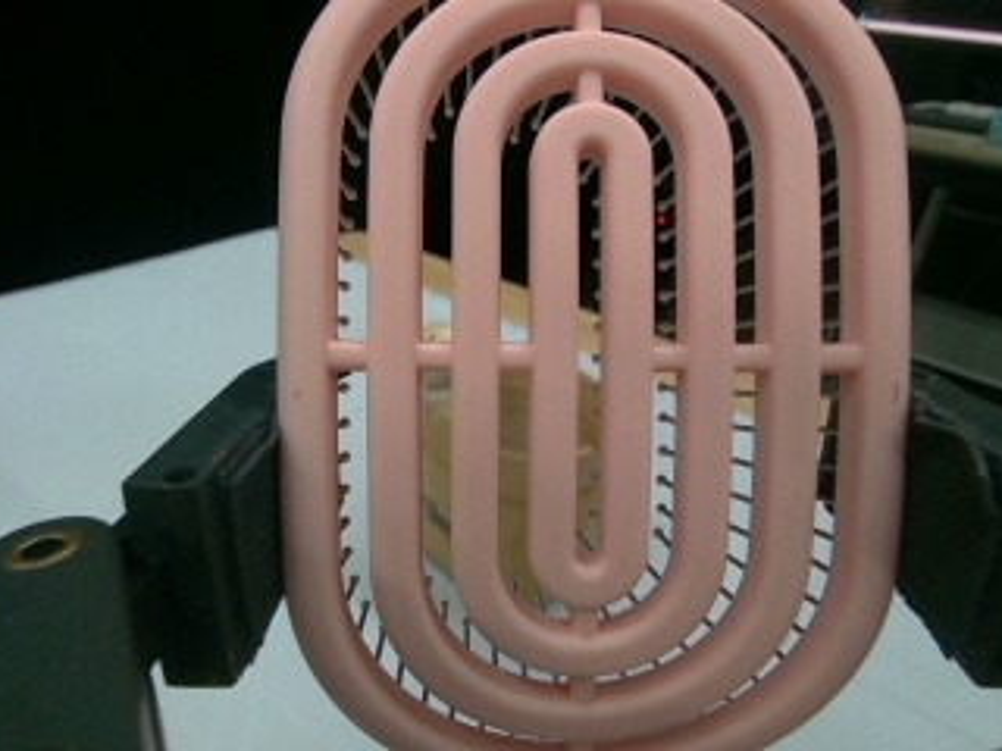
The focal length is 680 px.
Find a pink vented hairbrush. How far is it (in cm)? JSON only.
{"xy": [640, 652], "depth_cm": 7.5}
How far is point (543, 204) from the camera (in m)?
0.076
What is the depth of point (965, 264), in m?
1.433
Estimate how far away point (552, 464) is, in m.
0.074
